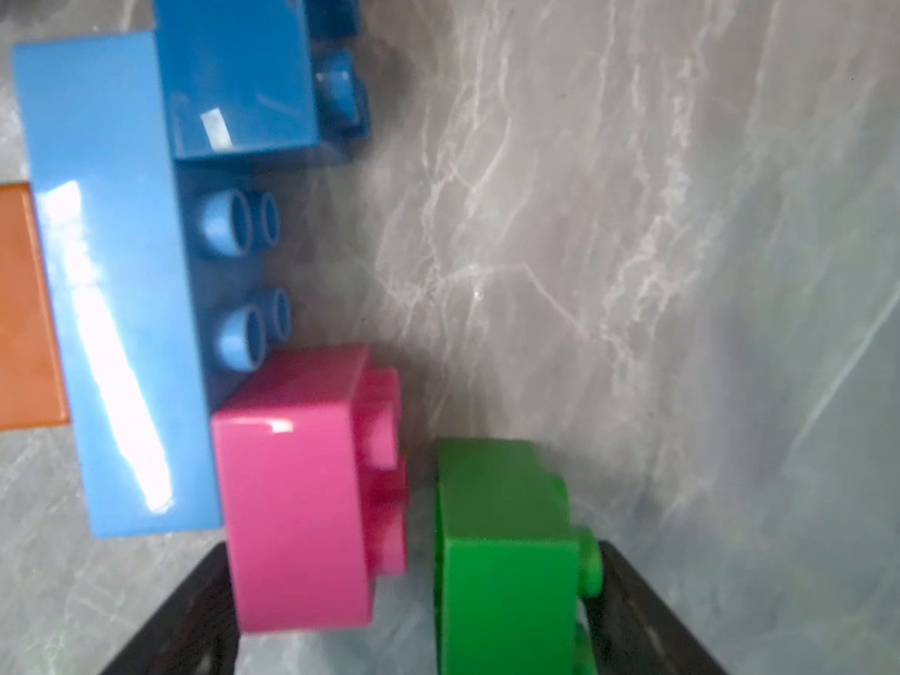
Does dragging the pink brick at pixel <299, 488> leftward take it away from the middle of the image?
Yes
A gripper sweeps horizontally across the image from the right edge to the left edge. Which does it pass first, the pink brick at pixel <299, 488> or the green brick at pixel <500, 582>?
The green brick
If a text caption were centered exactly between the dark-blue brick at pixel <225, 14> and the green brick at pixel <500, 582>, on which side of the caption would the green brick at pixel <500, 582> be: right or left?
Right
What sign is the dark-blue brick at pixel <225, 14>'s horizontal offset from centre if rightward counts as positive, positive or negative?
Negative
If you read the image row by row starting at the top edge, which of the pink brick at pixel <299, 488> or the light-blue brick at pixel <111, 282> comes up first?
The light-blue brick
